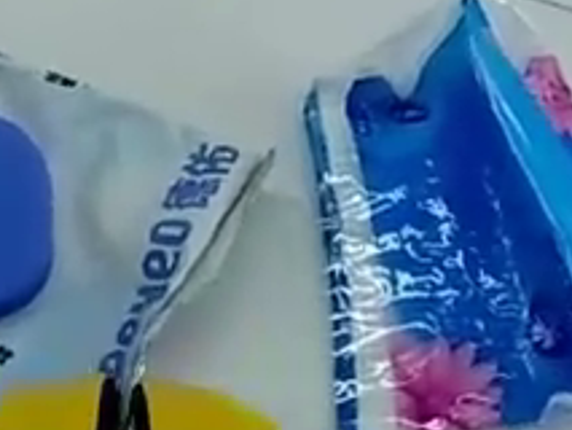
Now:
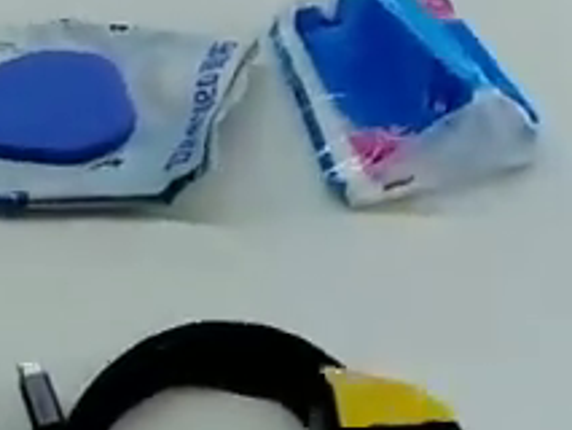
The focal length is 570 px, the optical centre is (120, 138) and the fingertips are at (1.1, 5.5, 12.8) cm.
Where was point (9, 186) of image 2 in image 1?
out of view
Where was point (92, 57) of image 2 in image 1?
[11, 130]
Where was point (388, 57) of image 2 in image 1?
[481, 191]
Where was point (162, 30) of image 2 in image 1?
[126, 100]
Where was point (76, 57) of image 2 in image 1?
out of view
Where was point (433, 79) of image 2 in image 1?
[543, 282]
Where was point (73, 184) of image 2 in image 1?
out of view
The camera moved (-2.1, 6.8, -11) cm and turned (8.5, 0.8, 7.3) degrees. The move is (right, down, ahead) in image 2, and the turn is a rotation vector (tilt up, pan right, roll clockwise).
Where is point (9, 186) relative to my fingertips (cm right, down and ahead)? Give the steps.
Same point in image 1: out of view, so can't triangulate
Estimated depth ~ 26.0 cm
Right of the camera = (x - centre x) * depth / focal length = (9 - 120) * 26.0 / 570 = -5.1 cm
Down from the camera = (y - centre y) * depth / focal length = (186 - 138) * 26.0 / 570 = 2.2 cm
Offset = (right, down, depth) - fingertips = (-5.1, 2.2, 26.0) - (1.1, 5.5, 12.8) = (-6.2, -3.3, 13.2) cm
Between the fingers? no
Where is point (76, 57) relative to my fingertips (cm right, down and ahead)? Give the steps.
Same point in image 1: out of view, so can't triangulate
Estimated depth ~ 30.8 cm
Right of the camera = (x - centre x) * depth / focal length = (76 - 120) * 30.8 / 570 = -2.4 cm
Down from the camera = (y - centre y) * depth / focal length = (57 - 138) * 30.8 / 570 = -4.4 cm
Offset = (right, down, depth) - fingertips = (-2.4, -4.4, 30.8) - (1.1, 5.5, 12.8) = (-3.5, -9.9, 18.0) cm
Between the fingers? no
